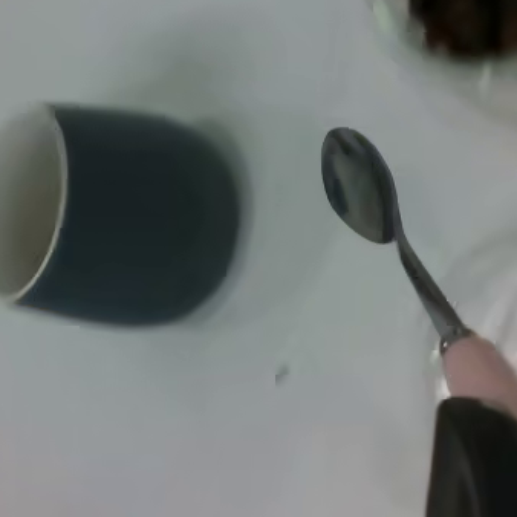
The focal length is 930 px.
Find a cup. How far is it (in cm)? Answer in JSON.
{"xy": [107, 210], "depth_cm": 35.1}
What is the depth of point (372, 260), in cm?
33.8
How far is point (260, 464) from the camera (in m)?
0.370
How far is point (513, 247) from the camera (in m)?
0.295
